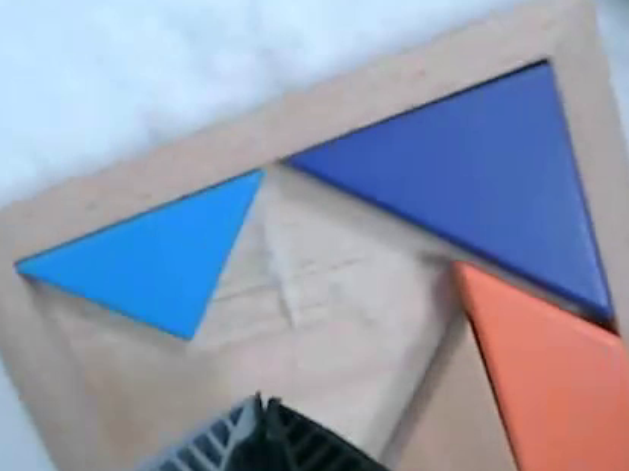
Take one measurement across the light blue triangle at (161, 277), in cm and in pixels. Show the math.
True size ≈ 2.4 cm
Opposite edges: (138, 216), (185, 338)
Size in pixels = √((185 − 138)² + (338 − 216)²) = 131 px
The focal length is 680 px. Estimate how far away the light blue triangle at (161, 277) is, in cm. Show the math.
Distance = focal length × true size ÷ size in pixels = 680 × 2.4 ÷ 131 = 12.5 cm
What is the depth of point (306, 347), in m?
0.136
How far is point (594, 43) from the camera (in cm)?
11.9
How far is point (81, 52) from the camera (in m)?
0.125
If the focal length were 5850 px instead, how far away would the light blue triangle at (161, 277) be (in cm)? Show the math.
Distance = focal length × true size ÷ size in pixels = 5850 × 2.4 ÷ 131 = 107.2 cm
